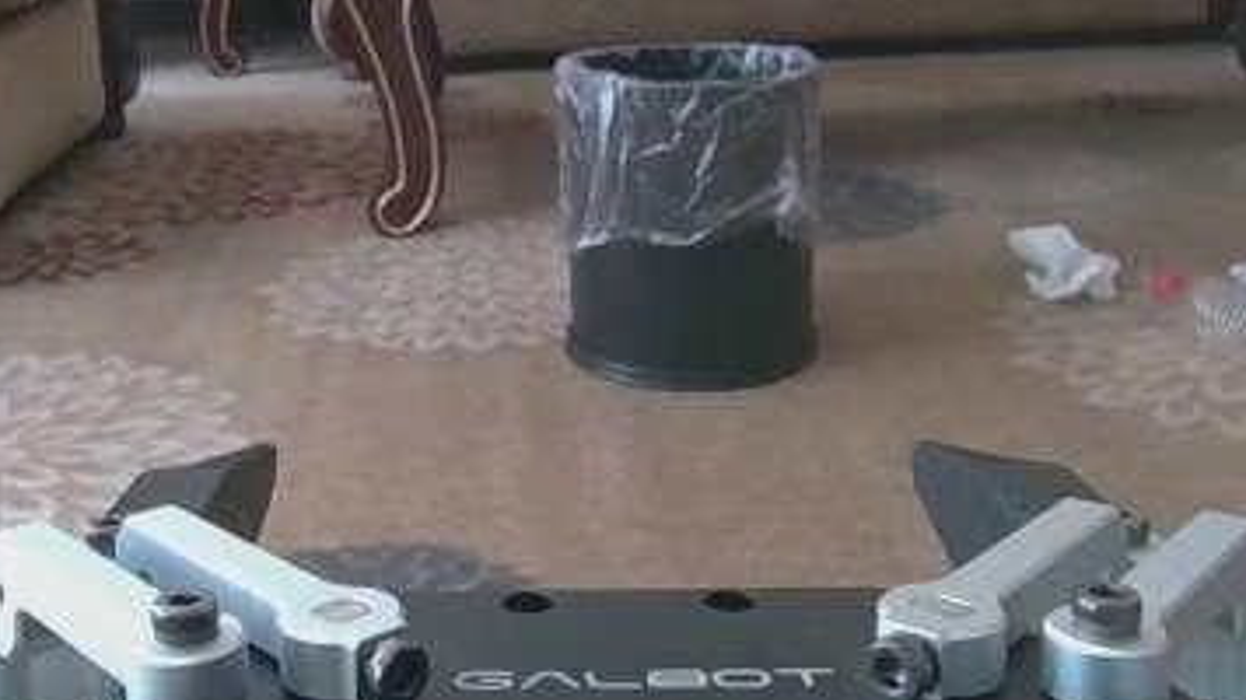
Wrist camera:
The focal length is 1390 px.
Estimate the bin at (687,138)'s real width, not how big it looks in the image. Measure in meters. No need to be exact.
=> 0.21m
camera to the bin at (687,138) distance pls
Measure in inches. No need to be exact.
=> 44in
